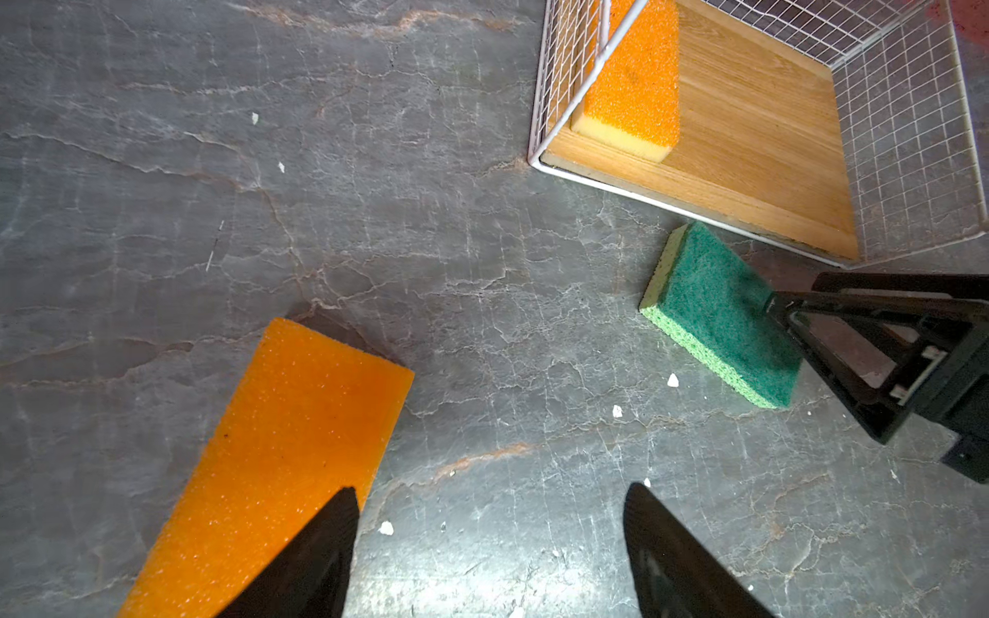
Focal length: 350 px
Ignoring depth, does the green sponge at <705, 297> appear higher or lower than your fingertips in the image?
Higher.
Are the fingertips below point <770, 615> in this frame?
No.
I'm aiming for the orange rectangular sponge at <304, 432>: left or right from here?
Left.
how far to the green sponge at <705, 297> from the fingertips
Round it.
20 cm.
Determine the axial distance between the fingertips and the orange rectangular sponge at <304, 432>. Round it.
5 cm.
